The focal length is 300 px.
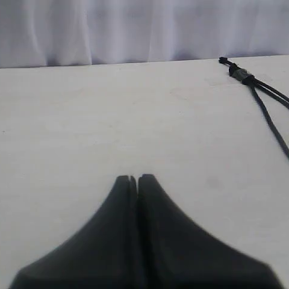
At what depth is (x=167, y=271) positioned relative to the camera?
0.181ft

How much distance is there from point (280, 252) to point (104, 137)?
0.264 meters

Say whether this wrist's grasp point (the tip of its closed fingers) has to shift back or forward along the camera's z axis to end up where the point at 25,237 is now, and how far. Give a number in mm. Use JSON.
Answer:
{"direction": "forward", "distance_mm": 181}

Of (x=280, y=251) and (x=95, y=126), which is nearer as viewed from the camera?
(x=280, y=251)

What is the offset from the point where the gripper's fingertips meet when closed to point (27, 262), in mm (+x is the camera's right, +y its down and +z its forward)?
(-107, 83, 161)

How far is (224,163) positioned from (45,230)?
0.238 m

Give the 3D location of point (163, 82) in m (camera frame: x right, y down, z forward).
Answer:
(0.040, -0.126, 0.595)

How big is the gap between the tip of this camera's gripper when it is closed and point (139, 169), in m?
0.267

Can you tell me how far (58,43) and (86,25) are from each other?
70 mm

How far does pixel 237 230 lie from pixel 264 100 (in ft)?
1.013

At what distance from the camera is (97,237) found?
7.3 cm

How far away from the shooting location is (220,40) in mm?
680

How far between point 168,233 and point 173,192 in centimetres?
28.8

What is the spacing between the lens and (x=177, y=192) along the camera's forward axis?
14.10 inches

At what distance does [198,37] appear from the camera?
0.662m

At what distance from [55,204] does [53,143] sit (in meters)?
0.116

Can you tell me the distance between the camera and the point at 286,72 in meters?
0.651

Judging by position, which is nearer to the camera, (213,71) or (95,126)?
(95,126)

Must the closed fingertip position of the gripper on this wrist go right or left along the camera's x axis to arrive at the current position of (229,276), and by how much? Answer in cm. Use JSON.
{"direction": "right", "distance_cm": 1.7}

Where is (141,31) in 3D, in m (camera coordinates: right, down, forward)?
(-0.007, -0.241, 0.625)

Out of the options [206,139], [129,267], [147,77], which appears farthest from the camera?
[147,77]

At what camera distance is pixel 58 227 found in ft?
1.024

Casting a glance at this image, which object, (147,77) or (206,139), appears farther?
(147,77)

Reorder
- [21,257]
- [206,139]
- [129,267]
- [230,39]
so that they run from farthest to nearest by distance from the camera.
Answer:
[230,39]
[206,139]
[21,257]
[129,267]

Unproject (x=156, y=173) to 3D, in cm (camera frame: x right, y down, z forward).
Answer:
(1.6, 3.7, 38.3)

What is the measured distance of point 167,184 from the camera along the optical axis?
36.8cm

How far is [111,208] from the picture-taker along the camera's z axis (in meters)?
0.089
